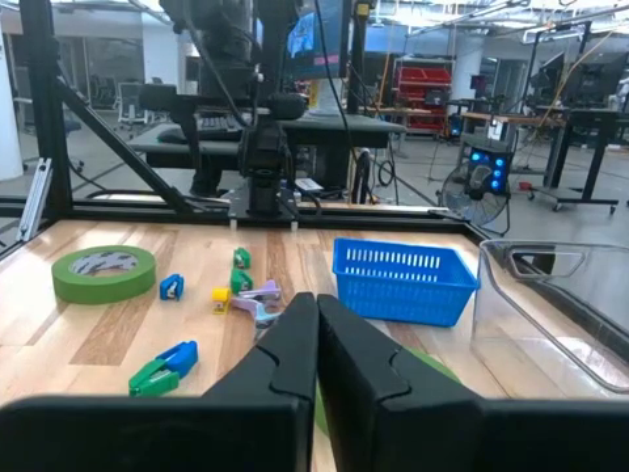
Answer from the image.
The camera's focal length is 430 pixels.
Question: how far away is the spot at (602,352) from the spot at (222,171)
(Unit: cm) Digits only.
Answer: 91.2

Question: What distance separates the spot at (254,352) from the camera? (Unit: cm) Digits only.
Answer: 7.1

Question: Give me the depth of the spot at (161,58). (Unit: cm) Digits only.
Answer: 401.2

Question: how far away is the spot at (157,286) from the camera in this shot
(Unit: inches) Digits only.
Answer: 20.0

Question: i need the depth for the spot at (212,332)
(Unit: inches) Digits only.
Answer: 16.7

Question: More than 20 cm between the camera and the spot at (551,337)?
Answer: yep

